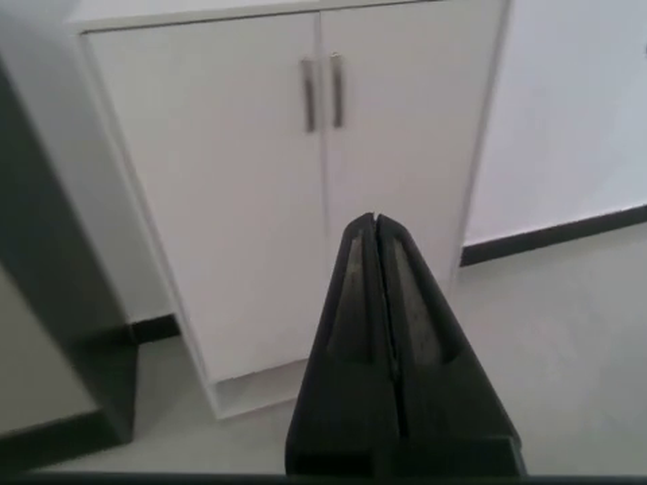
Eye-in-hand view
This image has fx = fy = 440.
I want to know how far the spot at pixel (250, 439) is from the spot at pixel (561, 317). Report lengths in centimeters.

77.4 centimeters

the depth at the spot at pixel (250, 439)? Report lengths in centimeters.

84.5 centimeters

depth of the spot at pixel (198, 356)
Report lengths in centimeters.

74.2 centimeters

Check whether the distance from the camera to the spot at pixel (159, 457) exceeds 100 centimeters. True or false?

false

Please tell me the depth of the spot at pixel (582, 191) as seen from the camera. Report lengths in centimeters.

121.0 centimeters

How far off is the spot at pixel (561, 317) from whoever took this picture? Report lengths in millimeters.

1046 millimeters

